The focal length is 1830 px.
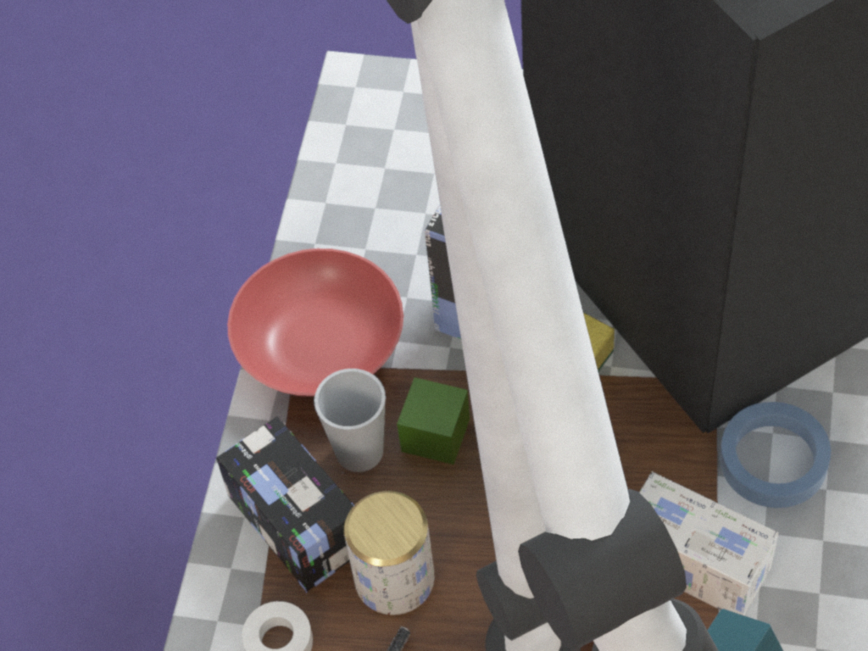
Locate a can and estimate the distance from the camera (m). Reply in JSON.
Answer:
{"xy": [390, 552], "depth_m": 1.604}

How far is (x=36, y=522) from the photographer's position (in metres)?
2.583

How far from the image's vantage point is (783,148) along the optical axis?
1.445m

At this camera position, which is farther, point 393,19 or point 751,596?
point 393,19

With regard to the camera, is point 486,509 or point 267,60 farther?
point 267,60

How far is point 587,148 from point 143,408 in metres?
1.180

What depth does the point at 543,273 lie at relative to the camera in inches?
39.00

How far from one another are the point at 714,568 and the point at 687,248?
0.284 metres

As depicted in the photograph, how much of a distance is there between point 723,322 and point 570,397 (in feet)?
2.135

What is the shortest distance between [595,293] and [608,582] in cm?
88.7

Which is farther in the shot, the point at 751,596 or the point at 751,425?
the point at 751,425

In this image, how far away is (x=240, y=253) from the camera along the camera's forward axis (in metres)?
2.822

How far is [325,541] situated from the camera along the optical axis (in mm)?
1661

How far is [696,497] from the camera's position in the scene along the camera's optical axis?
1658 millimetres

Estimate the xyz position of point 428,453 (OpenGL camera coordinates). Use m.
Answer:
(-0.005, -0.123, -1.770)

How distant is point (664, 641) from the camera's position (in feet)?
3.368

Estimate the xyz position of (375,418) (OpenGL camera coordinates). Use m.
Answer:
(-0.054, -0.086, -1.693)

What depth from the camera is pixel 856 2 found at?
53.00 inches
